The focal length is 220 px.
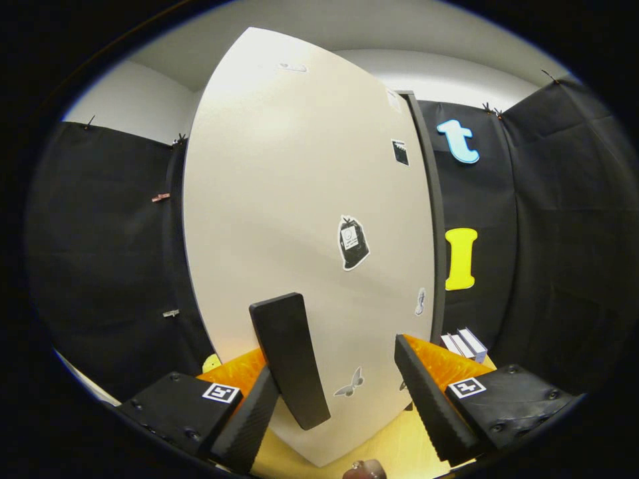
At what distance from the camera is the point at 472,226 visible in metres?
0.75

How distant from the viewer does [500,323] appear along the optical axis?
0.70 metres

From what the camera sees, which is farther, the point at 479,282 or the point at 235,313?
the point at 479,282

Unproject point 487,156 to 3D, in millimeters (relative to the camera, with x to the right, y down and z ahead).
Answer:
(748, -456, 704)

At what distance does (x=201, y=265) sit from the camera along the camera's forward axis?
0.321 feet

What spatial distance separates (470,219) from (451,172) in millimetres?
243

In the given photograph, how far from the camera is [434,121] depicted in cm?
76.7

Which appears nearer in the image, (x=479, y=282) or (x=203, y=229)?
(x=203, y=229)

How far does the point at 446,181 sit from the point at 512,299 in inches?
28.02

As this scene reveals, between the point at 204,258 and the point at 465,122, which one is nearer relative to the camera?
the point at 204,258

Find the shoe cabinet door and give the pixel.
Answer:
(304, 219)

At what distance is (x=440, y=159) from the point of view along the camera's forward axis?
774 mm

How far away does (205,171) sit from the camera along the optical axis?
100 millimetres

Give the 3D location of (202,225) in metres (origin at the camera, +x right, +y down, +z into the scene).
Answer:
(-0.060, -0.008, 0.100)

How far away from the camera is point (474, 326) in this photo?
0.75 meters

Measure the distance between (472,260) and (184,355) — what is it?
4.862 ft

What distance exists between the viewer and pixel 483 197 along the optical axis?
72.7 centimetres

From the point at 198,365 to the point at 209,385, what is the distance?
1.20 metres
